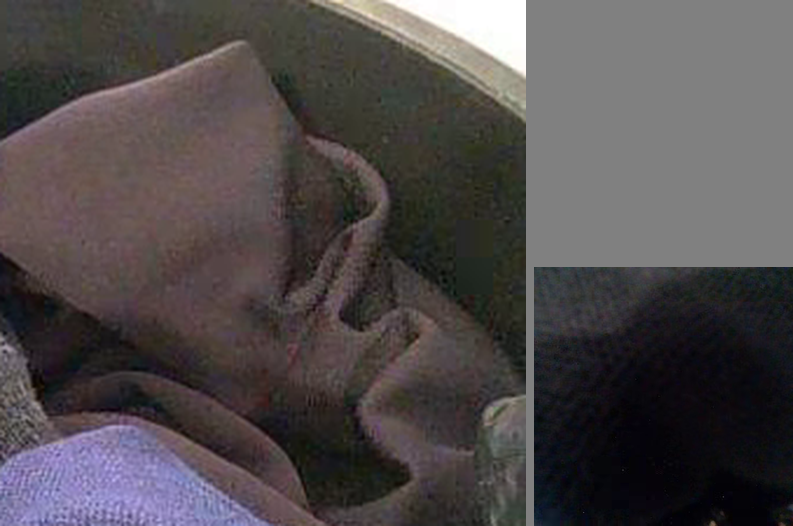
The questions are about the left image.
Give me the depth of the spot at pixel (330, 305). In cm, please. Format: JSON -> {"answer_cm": 17.9}
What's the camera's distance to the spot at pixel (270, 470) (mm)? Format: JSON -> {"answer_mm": 164}
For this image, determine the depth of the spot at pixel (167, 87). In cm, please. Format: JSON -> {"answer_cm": 18.7}
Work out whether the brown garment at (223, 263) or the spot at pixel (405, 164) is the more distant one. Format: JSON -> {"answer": "spot at pixel (405, 164)"}
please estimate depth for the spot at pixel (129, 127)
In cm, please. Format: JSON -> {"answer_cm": 18.4}
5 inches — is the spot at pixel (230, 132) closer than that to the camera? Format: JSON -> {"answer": false}
